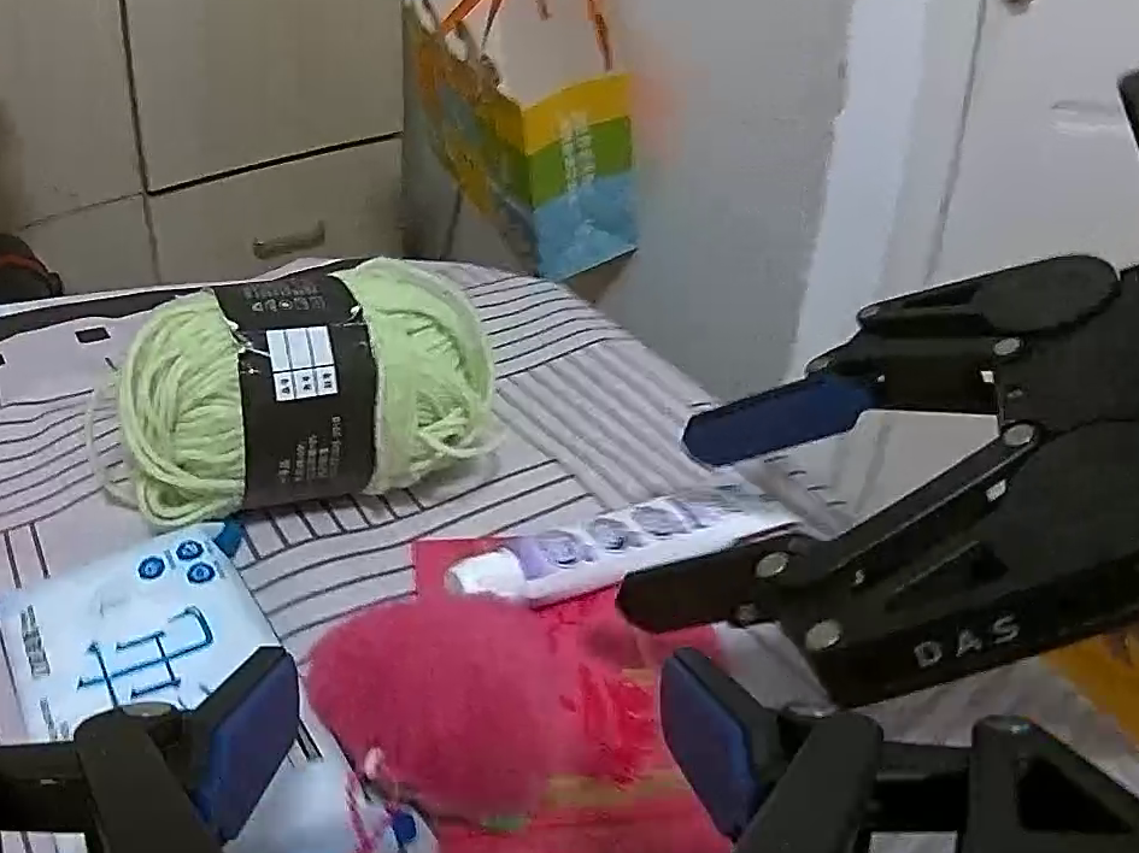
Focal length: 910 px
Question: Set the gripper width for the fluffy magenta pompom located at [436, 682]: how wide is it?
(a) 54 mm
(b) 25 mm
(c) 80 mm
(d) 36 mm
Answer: a

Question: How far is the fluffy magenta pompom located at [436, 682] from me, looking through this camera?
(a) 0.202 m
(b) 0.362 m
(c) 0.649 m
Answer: a

